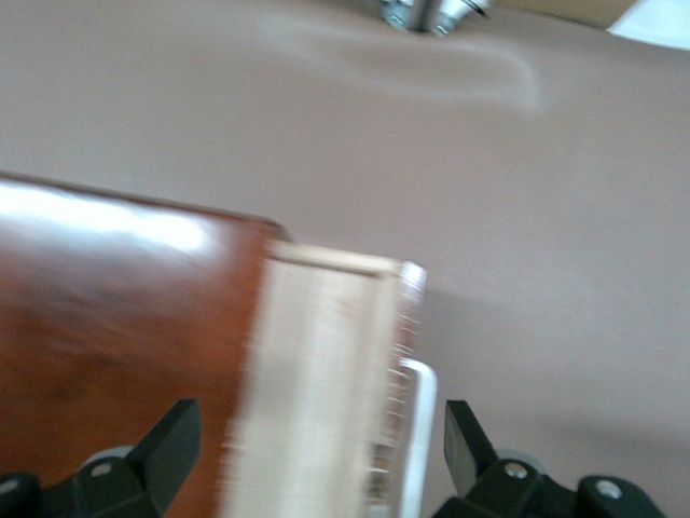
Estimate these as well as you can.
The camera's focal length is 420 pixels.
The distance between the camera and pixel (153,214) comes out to 0.293 m.
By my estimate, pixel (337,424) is 0.371 m from the camera.
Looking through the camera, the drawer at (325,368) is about 0.376 m away.
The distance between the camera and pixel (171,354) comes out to 0.287 m.
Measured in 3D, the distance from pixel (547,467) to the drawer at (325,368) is 0.326 m.
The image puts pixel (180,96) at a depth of 0.514 m.
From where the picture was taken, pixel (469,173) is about 0.521 m away.
